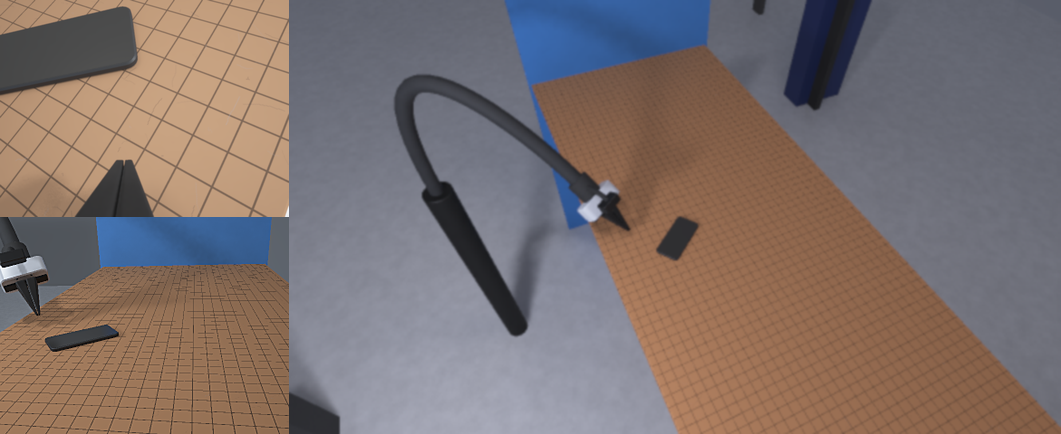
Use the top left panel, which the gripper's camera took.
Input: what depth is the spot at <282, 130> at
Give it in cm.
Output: 14.5 cm
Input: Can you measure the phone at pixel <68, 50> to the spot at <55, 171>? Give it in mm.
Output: 105 mm
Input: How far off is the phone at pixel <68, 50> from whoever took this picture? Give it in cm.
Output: 19.7 cm
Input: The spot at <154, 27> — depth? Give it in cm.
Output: 20.2 cm
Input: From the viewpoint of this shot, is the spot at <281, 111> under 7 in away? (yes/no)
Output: Yes
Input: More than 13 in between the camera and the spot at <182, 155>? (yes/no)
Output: No
